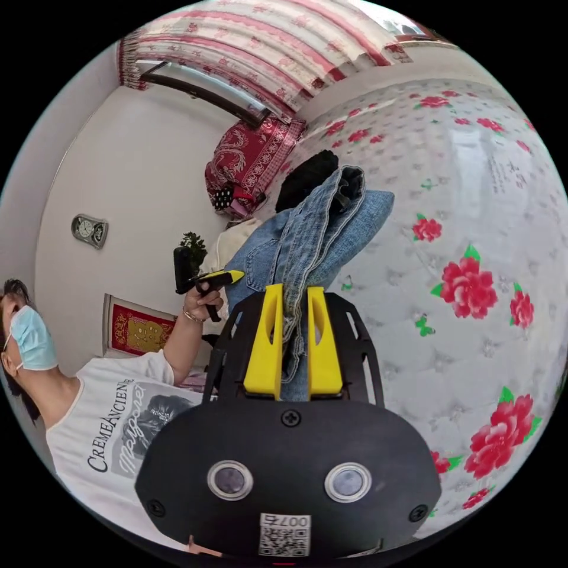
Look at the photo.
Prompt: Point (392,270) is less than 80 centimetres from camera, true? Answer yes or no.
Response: yes

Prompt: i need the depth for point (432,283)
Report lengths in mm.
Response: 337 millimetres

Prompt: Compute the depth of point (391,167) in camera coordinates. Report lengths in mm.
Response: 507 millimetres

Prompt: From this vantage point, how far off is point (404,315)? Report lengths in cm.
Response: 37.3 centimetres

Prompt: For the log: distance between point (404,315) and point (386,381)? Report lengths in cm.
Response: 18.0 centimetres

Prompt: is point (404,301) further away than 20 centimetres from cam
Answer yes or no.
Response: yes

